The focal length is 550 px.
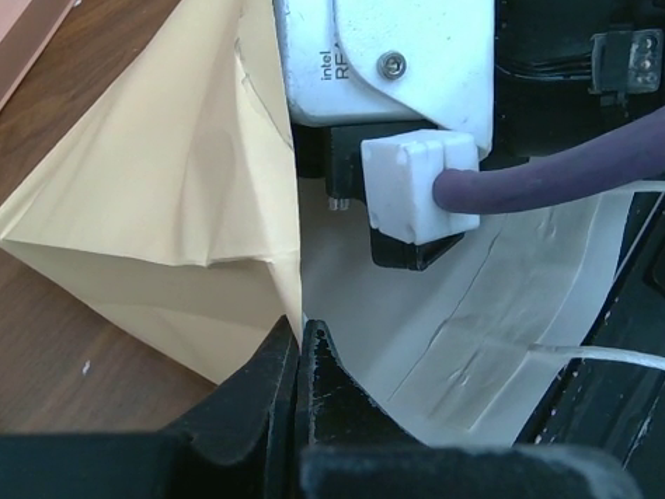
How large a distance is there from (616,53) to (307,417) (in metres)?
0.13

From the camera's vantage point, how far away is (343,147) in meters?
0.12

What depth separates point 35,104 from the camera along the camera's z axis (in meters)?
0.39

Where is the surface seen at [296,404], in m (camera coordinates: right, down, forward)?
(-0.006, 0.026, 0.091)

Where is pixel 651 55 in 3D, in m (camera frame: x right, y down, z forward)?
(0.085, -0.052, 0.144)

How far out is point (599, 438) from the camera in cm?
38.8

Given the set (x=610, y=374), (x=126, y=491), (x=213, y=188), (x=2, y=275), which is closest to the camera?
(x=126, y=491)

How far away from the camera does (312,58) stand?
0.11m

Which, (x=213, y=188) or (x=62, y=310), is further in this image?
(x=62, y=310)

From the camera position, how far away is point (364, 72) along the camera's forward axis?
11.0 cm

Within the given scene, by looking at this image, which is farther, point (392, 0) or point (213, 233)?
point (213, 233)

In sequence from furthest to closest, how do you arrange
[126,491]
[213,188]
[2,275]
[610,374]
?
[610,374] → [2,275] → [213,188] → [126,491]

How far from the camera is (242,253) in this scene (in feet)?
0.41

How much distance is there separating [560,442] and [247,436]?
0.37 metres

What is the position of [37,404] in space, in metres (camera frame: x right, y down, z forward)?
(-0.180, 0.094, 0.332)

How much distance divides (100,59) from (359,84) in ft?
1.19

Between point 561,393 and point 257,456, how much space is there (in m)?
0.39

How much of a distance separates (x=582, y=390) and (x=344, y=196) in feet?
1.15

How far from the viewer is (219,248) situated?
131 mm

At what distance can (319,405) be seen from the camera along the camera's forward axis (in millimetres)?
88

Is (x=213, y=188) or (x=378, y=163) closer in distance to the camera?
(x=378, y=163)

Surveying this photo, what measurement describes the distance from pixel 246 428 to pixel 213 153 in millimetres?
85

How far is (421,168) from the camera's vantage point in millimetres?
99
